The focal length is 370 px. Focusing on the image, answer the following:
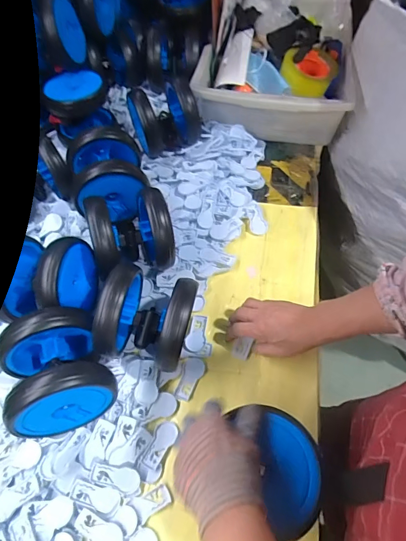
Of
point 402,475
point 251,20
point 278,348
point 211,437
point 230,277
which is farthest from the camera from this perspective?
point 251,20

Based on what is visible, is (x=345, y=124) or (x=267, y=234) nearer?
(x=267, y=234)

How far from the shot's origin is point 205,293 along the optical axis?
2.114 feet

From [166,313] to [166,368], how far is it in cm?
7.6

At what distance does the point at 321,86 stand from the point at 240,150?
0.709 ft

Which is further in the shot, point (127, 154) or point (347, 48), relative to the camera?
point (347, 48)

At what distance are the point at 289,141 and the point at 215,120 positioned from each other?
0.177 metres

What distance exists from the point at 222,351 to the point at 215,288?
0.119 metres

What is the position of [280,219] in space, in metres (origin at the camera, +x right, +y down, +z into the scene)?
(0.151, -0.099, 0.723)

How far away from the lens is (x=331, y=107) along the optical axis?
0.726m

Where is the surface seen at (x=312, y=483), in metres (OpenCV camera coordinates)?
(0.113, 0.220, 0.383)

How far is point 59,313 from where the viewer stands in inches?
19.20

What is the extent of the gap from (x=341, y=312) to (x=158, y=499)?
0.340 m

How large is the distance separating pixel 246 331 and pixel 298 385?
11.3 cm

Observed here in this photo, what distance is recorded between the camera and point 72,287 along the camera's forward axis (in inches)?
22.08

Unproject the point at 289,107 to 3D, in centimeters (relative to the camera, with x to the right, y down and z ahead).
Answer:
(17.3, -32.5, 73.9)

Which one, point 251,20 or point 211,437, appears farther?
point 251,20

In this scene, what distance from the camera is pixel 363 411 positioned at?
0.573 meters

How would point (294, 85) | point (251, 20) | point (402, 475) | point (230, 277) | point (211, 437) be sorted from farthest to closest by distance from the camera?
1. point (251, 20)
2. point (294, 85)
3. point (230, 277)
4. point (211, 437)
5. point (402, 475)

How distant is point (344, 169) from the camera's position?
83.0 cm

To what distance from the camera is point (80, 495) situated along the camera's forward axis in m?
0.478

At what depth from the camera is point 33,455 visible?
19.90 inches

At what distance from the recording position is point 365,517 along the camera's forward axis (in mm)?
363
